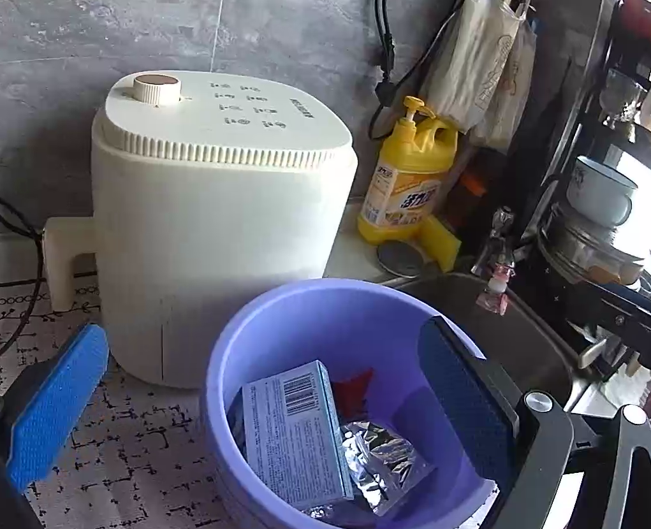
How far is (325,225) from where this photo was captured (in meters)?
0.29

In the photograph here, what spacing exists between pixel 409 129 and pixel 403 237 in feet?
0.63

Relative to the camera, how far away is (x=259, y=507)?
0.15 m

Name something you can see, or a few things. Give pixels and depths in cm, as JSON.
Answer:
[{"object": "cream appliance", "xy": [223, 213], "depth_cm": 23.6}, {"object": "patterned mat", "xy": [159, 519], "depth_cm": 25.2}, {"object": "red scrap", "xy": [354, 388], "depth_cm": 32.4}]

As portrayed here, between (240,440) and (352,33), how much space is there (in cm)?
48.1

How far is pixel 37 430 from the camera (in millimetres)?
67

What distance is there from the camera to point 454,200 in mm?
733

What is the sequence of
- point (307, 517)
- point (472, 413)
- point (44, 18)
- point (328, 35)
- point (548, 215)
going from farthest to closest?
point (548, 215), point (328, 35), point (44, 18), point (307, 517), point (472, 413)

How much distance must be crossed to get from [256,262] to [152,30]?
27.1 centimetres

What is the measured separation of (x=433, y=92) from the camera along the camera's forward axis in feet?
1.74

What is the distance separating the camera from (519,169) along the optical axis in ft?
2.14

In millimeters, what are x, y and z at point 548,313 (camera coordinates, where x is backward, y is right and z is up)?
(-604, 392, -96)

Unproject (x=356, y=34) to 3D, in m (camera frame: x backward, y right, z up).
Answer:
(-0.455, 0.052, 0.301)

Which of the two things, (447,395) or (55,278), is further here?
(55,278)

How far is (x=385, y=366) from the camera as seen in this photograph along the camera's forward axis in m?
0.32

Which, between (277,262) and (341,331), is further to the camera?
(341,331)

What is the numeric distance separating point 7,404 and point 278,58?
456 millimetres

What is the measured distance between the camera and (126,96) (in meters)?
0.25
